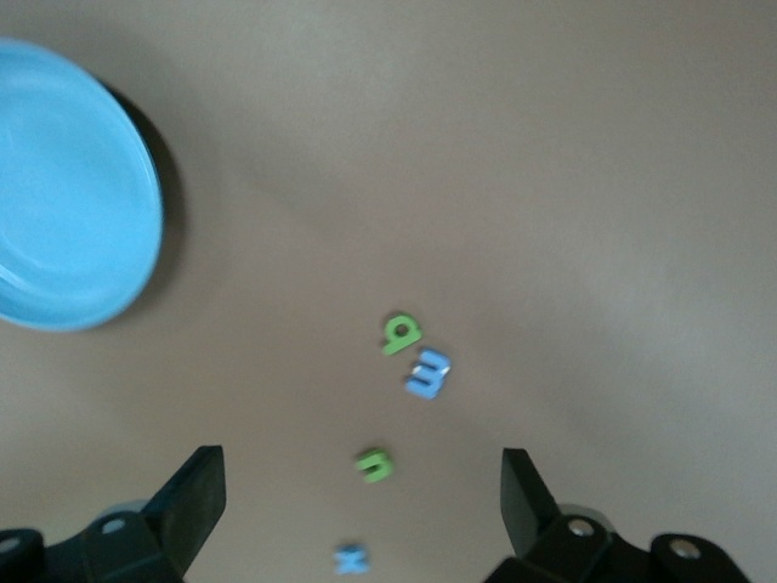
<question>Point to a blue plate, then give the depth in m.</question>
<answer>(73, 207), 0.352 meters</answer>
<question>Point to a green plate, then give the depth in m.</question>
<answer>no green plate in view</answer>
